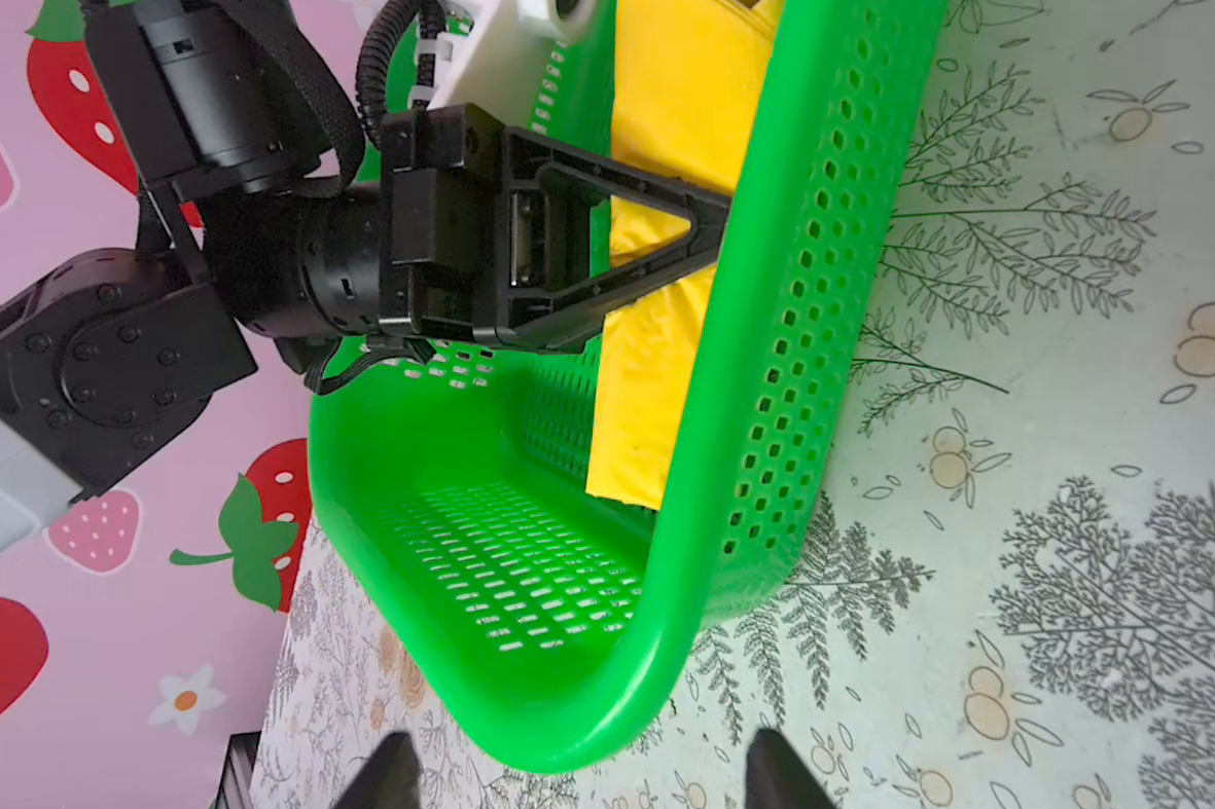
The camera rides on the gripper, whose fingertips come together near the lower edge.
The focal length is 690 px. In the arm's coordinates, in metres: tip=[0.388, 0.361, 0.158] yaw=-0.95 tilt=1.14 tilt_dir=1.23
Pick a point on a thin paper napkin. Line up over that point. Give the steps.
Thin paper napkin: at (683, 98)
Where the gripper would land: (999, 724)
Gap right in the image ≈ -0.030 m
Gap up in the image ≈ 0.170 m
Image right, in the arm's axes = (cos(yaw), sin(yaw)) = (cos(-0.95), sin(-0.95)) = (0.582, -0.813)
Image up, in the arm's axes = (-sin(yaw), cos(yaw)) = (0.813, 0.582)
Move = gap right * image right + gap up * image up = -0.030 * (0.582, -0.813) + 0.170 * (0.813, 0.582) = (0.121, 0.123) m
New position = tip + move = (0.388, 0.361) + (0.121, 0.123) = (0.509, 0.484) m
Distance to move = sqrt(0.121^2 + 0.123^2) = 0.173 m
Lined up to begin with (within 0.02 m)? 0.173 >= 0.02, so no
